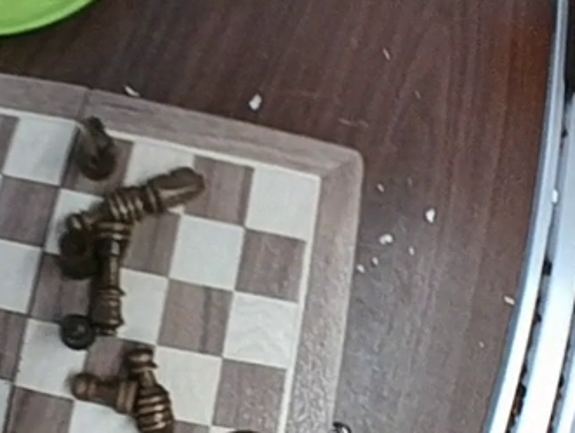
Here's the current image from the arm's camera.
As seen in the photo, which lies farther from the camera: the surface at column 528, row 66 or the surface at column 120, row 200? surface at column 528, row 66
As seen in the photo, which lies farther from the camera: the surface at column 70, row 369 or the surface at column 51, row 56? surface at column 51, row 56
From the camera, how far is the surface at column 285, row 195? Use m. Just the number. 0.282
